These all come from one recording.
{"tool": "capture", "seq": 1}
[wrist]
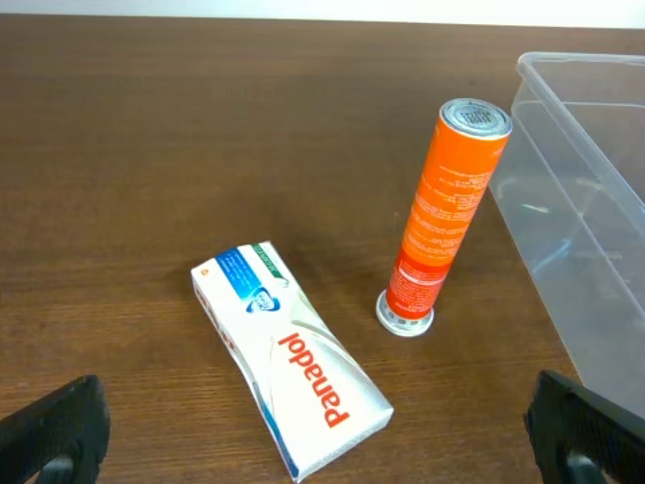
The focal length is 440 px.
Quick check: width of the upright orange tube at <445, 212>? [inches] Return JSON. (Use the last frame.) {"answer_in": 1.0}
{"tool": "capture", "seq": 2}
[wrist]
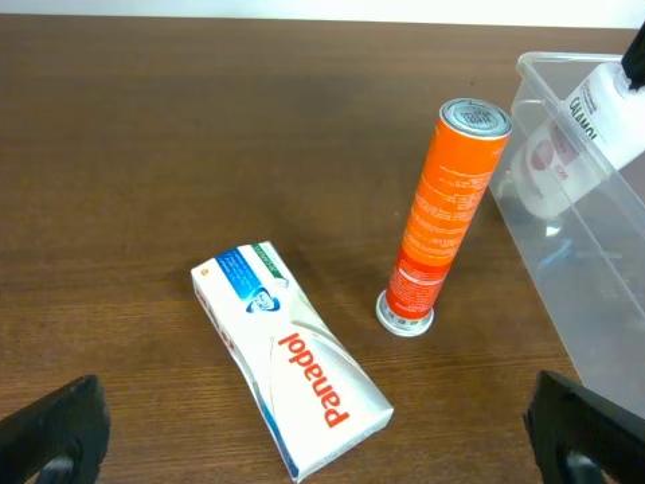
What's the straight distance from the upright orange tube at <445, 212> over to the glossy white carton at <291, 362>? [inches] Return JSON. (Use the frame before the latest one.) {"answer_in": 3.9}
